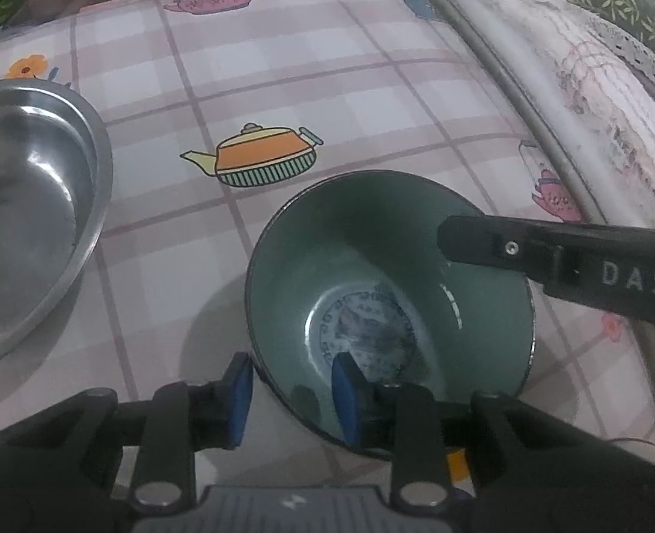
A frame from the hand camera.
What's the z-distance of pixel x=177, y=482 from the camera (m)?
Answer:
0.062m
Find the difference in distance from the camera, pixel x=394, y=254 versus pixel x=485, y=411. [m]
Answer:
0.093m
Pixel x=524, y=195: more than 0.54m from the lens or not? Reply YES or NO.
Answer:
NO
